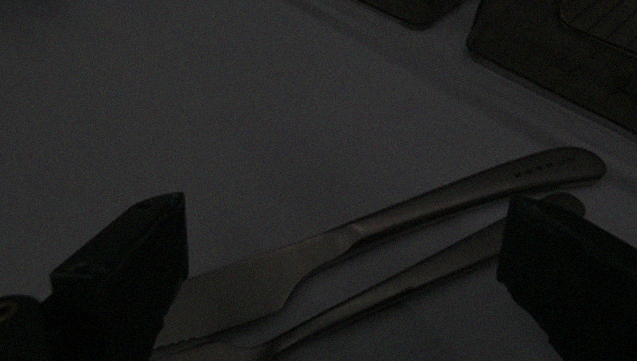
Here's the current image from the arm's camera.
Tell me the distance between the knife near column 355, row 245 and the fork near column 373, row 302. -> 0.8 inches
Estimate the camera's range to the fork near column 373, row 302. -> 4.8 inches
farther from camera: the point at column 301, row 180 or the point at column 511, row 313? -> The point at column 301, row 180
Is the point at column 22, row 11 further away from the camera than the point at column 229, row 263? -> Yep
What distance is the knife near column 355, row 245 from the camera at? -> 5.3 inches
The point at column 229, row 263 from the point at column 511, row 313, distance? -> 3.6 inches
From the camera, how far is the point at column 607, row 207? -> 5.9 inches
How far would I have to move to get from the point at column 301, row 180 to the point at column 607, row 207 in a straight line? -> 4.5 inches
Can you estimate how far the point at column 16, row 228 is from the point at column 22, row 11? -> 6.9 inches
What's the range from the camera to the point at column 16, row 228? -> 5.6 inches
